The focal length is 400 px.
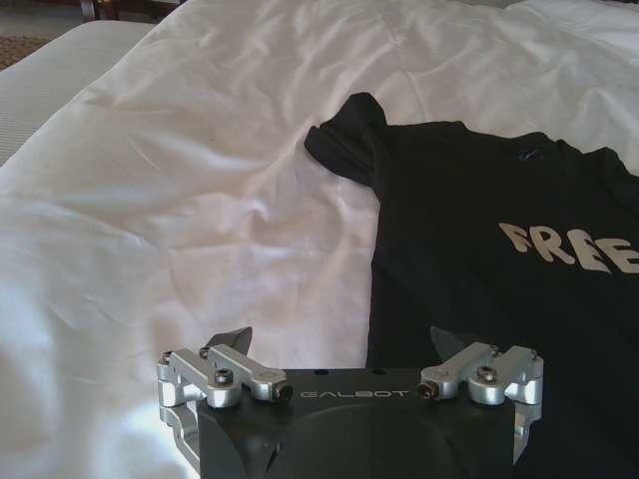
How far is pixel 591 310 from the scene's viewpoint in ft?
1.015

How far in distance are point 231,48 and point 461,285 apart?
0.596 m

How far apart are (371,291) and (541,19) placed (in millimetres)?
1441

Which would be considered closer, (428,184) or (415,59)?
(428,184)

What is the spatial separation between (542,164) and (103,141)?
0.505 metres

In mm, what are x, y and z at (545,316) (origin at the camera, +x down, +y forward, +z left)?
(56, 304, -175)

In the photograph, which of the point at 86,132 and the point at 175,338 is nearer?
the point at 175,338

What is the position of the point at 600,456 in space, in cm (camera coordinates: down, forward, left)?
(12.9, 23.8, -17.1)

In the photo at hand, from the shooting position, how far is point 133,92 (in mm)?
481

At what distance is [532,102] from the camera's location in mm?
663

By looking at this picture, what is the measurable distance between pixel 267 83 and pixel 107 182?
0.344m

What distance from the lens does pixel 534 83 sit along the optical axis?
743mm

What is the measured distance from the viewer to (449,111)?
59.3 centimetres

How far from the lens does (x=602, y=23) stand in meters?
1.119

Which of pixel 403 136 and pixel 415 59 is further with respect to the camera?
pixel 415 59

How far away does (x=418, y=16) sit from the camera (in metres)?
1.071

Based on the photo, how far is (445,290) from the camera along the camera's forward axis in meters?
0.301

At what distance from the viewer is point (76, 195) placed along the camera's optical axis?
314mm

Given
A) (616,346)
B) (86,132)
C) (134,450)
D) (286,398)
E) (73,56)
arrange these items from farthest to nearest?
(73,56) > (86,132) > (616,346) > (134,450) > (286,398)

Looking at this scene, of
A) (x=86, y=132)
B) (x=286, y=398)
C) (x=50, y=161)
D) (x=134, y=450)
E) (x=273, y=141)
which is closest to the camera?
(x=286, y=398)

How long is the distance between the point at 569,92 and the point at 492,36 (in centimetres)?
38.7

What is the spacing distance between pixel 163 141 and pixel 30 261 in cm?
19.4

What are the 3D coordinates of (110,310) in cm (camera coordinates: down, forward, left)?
(4.5, 26.7, 14.3)
